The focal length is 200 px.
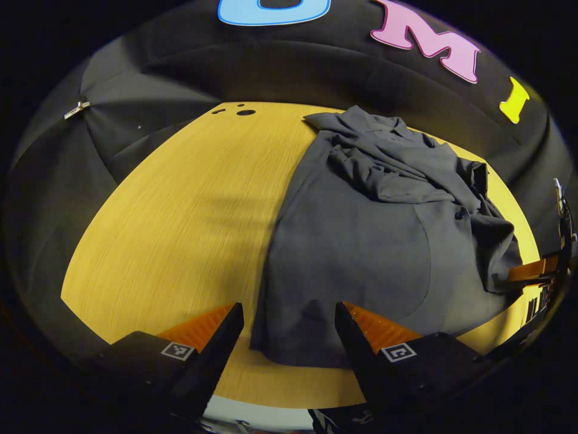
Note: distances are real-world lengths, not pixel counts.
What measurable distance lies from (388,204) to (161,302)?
1.011 ft

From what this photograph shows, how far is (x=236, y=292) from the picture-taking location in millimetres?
164

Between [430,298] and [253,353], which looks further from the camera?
[430,298]

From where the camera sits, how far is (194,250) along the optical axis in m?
0.190

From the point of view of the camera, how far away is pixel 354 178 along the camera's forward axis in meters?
0.271

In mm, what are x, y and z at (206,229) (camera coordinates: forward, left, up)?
(210, 96, -16)

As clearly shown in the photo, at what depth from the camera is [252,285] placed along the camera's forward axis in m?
0.170

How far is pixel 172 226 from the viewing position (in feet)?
0.685

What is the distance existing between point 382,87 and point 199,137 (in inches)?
20.19

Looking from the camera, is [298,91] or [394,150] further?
[298,91]

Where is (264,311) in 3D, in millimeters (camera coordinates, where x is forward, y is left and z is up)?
(153, 22, -95)

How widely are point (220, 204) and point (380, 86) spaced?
0.550 metres

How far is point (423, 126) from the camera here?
0.460m

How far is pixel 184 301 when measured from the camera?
0.150 meters

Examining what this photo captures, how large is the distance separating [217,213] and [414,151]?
382mm

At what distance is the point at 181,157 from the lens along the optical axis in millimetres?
319

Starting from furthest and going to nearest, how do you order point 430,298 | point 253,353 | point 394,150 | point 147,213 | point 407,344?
point 394,150
point 147,213
point 430,298
point 253,353
point 407,344
